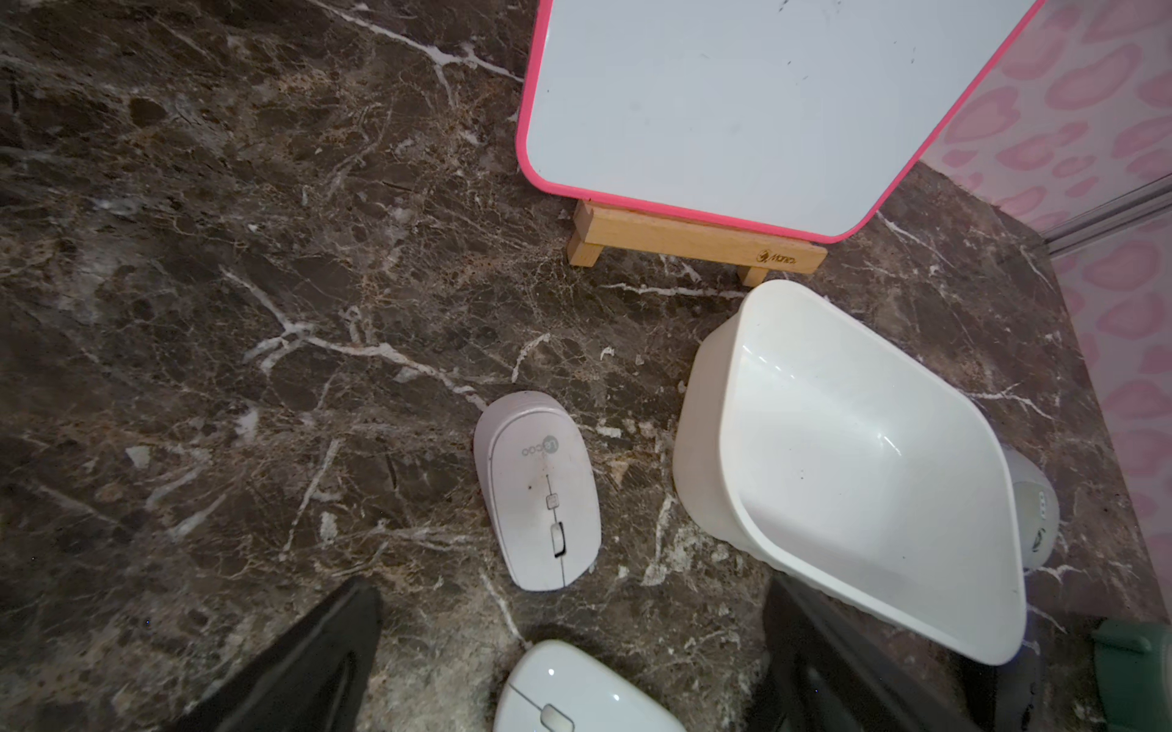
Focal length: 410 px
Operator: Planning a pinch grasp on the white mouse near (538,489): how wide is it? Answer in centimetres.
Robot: The white mouse near (538,489): about 5.8 centimetres.
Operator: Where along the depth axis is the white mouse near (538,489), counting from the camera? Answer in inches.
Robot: 8.1 inches from the camera.
